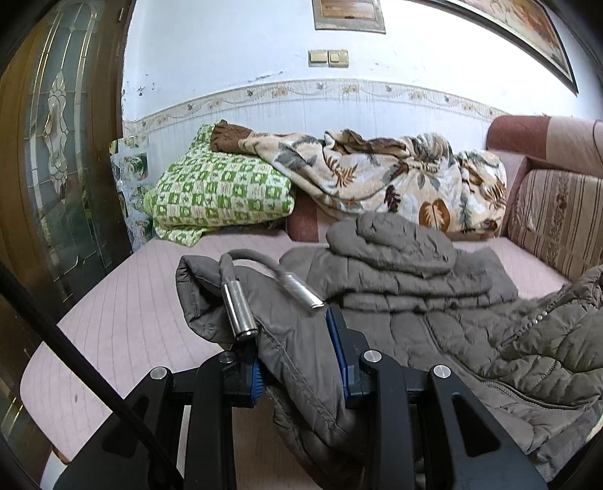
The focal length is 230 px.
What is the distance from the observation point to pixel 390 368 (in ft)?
0.226

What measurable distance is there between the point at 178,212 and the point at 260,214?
275 mm

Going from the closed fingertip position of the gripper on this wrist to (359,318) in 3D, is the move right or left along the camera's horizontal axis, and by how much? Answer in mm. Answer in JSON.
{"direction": "right", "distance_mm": 88}

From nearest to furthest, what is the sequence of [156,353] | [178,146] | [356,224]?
[156,353]
[356,224]
[178,146]

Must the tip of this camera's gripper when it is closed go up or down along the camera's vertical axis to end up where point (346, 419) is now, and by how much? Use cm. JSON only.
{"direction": "down", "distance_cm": 2.5}

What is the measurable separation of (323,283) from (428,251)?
22.6cm

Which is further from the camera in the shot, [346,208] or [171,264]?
[346,208]

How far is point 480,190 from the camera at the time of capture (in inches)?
26.39

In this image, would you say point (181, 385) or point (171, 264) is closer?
point (181, 385)

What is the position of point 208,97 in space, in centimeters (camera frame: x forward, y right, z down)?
(83.8, -41.8, -70.4)

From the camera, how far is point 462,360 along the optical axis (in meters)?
0.224

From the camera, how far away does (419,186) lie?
0.669m

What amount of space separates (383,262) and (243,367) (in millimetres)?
353

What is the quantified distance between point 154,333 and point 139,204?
2.561 ft

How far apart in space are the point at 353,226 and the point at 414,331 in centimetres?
28.0

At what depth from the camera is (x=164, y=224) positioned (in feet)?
2.279

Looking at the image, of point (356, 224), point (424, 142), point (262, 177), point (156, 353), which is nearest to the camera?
point (156, 353)

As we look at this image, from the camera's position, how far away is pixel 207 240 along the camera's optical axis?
2.280 feet

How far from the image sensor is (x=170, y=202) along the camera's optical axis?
656 mm

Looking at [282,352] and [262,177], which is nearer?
[282,352]

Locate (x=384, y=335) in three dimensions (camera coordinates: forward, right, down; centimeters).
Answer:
(29.5, 11.7, 11.6)

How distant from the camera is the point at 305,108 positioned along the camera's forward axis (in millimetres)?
847

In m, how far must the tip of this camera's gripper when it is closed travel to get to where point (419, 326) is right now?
0.264

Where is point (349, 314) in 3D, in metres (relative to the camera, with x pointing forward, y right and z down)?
(0.338, 0.074, 0.094)

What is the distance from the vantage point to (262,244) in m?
0.672

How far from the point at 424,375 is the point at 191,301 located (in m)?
0.117

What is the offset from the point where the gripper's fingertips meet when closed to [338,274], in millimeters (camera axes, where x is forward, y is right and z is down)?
(239, 62, 3)
